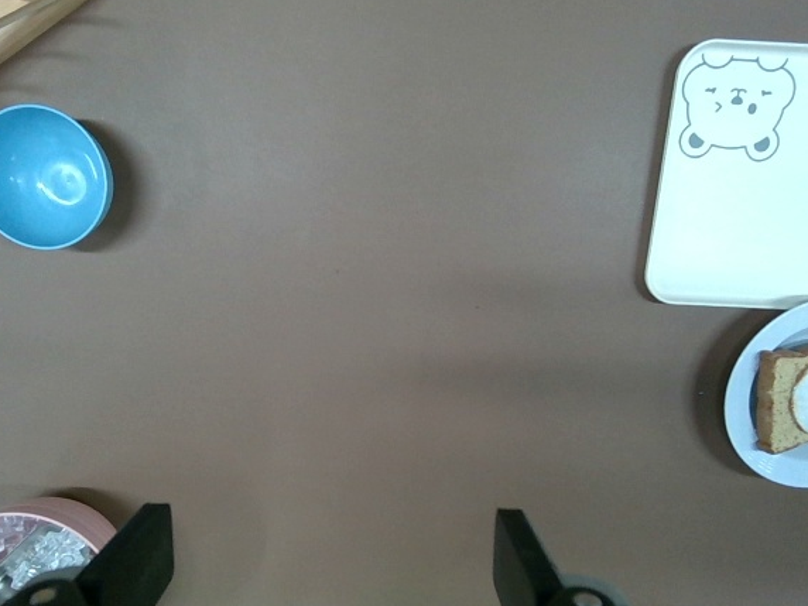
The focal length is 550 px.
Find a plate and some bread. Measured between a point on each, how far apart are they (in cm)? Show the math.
Plate: at (733, 230), depth ≈ 58.0 cm
Bread: at (786, 380), depth ≈ 56.7 cm
Difference in the image plane ≈ 16.5 cm
Depth difference = 58.0 − 56.7 = 1.3 cm
Total distance = √(difference in the image plane² + depth difference²) = √(16.5² + 1.3²) = 16.6 cm
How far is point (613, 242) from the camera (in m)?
0.584
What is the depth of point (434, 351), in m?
0.606
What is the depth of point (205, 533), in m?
0.650
